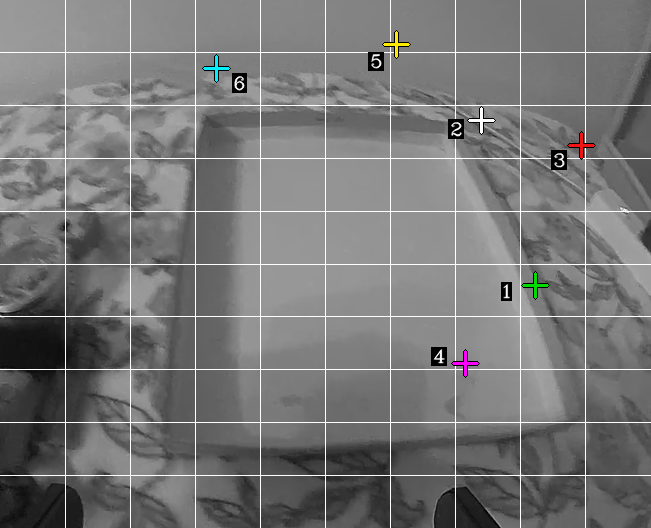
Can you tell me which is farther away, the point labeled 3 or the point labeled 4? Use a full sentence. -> Comparing how far the point labeled 3 and the point labeled 4 are from the camera, the farther is the point labeled 3.
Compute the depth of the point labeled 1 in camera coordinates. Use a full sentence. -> The distance from the camera to the point labeled 1 is 0.267 m.
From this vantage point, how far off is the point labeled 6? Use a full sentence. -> The distance between the lens and the point labeled 6 is 0.508 m.
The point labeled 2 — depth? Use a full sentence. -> The z-distance from the camera to the point labeled 2 is 0.476 m.
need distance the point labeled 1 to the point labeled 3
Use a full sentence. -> The Euclidean distance from the point labeled 1 to the point labeled 3 measures 0.366 m.
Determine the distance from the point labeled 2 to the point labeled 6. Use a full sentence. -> The vector from the point labeled 2 to the point labeled 6 has a length of 0.332 m.
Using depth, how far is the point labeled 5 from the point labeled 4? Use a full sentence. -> In the real scene, the point labeled 5 and the point labeled 4 are separated by 0.419 m, point to point.
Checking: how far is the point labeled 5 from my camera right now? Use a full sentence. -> The z-distance from the camera to the point labeled 5 is 0.491 m.
